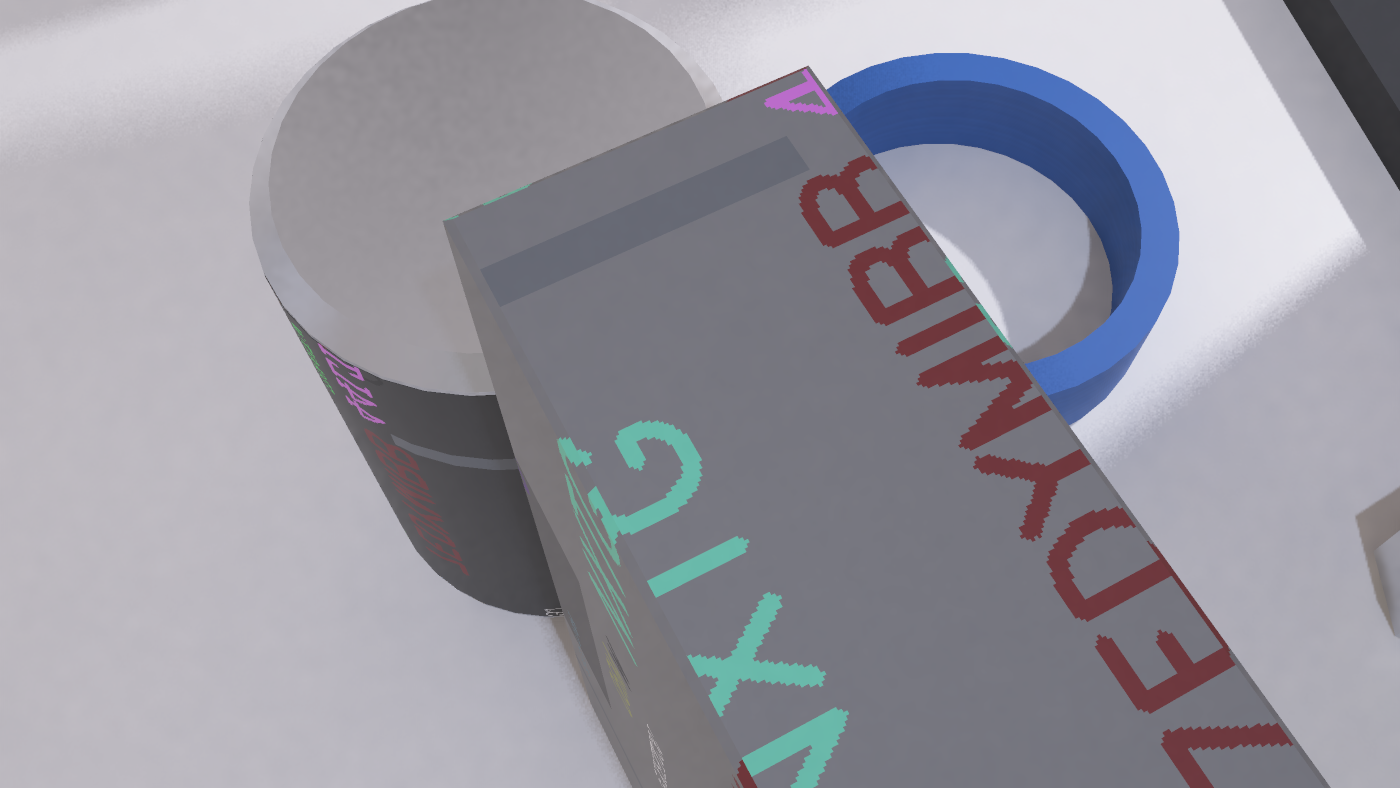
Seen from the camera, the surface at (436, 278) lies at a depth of 19.2 centimeters.
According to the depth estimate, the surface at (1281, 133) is 33.9 centimeters from the camera.
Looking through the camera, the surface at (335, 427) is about 30.4 centimeters away.
